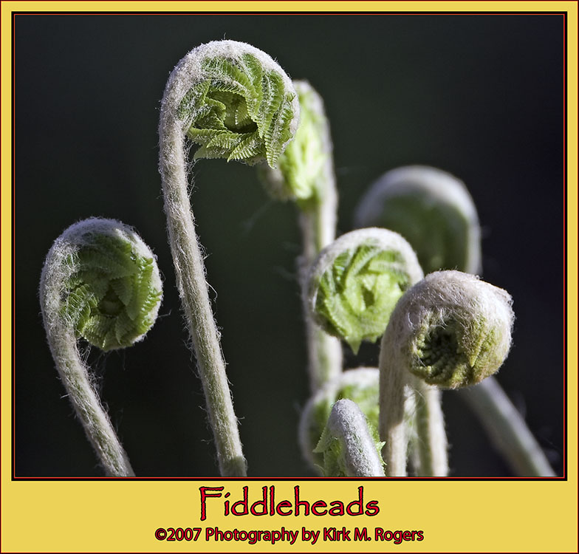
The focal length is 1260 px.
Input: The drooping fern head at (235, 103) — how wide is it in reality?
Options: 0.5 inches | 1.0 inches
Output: 1.0 inches
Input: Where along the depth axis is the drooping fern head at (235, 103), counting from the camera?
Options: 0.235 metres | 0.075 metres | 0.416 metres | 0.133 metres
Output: 0.235 metres
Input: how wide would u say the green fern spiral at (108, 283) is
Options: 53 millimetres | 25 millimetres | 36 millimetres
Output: 25 millimetres
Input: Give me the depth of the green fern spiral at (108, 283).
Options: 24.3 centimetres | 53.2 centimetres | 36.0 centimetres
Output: 24.3 centimetres
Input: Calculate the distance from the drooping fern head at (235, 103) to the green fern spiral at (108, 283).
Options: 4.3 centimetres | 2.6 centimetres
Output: 4.3 centimetres
